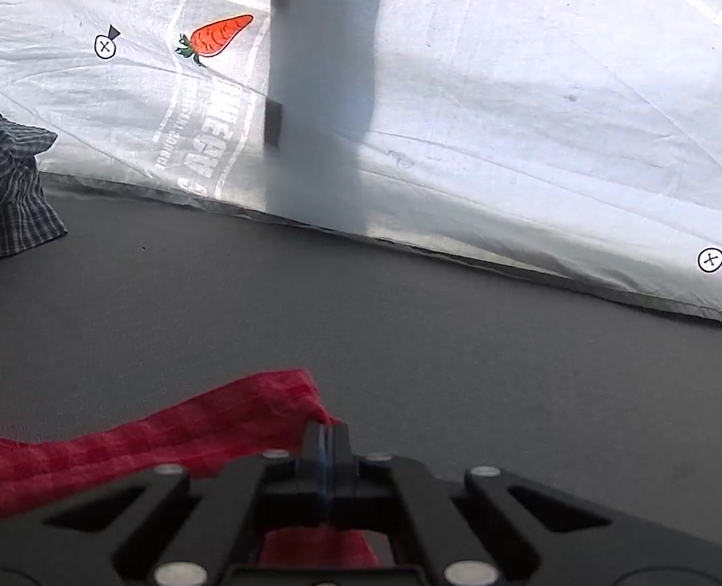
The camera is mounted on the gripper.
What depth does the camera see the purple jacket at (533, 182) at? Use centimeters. I can't see the purple jacket here.
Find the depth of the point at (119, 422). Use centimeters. About 21.9 centimetres
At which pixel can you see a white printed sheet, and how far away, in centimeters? (519, 117), 35.1 centimetres
